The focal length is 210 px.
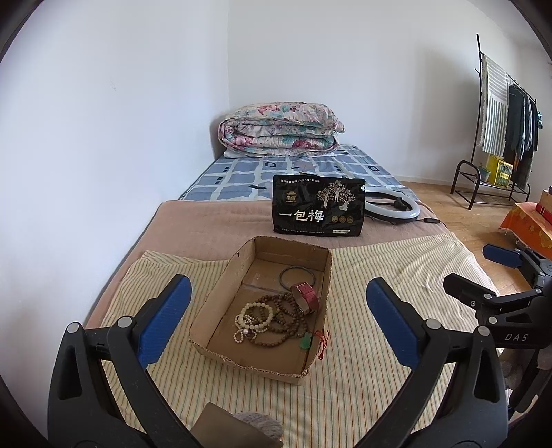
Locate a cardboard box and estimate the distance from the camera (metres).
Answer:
(221, 296), 0.335 metres

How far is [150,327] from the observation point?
0.063m

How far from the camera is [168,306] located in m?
0.080

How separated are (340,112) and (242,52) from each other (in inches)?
36.49

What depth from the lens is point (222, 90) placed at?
1.270 m

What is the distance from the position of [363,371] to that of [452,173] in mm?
2398

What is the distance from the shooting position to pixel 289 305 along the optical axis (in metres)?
0.353

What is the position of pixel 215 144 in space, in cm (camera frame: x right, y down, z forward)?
(-38.6, -45.4, 124.3)

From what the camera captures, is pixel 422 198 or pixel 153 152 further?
pixel 422 198

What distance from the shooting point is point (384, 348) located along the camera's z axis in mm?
268

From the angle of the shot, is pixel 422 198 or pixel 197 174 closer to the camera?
pixel 197 174

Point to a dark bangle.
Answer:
(296, 276)

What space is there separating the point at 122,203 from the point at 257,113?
2.934 feet

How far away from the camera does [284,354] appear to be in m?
0.273

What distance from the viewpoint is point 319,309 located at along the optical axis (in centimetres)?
32.4

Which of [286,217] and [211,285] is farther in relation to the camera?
[286,217]

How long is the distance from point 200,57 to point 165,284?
42.13 inches

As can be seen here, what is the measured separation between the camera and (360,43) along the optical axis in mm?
1187

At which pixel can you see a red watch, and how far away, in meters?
(305,296), 0.310 meters

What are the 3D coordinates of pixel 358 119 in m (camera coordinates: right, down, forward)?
(0.676, -0.809, 1.543)
